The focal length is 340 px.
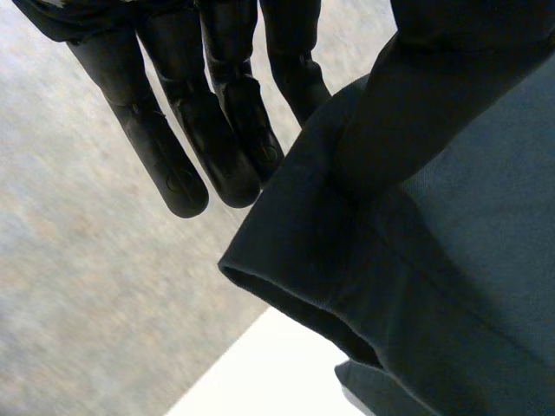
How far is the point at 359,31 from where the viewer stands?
0.87m

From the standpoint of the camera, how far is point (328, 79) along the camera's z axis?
83.4cm
